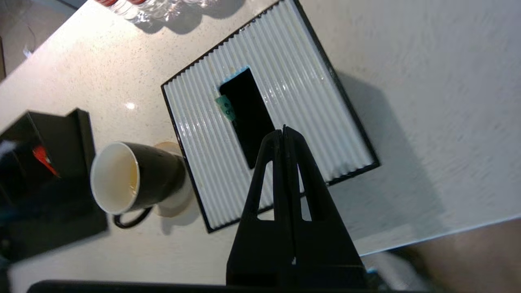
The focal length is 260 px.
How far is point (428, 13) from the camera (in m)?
0.28
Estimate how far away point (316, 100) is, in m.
0.17
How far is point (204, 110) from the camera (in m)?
0.21
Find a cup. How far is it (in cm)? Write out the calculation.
Location: (138, 173)
Endpoints: (108, 145), (157, 202)
Apparent span = √((157 - 108)² + (202 - 145)²) = 75 px
True span ≈ 9.7 cm
Depth = focal length × true span / apparent span = 260 × 9.7 / 75 = 33.6 cm
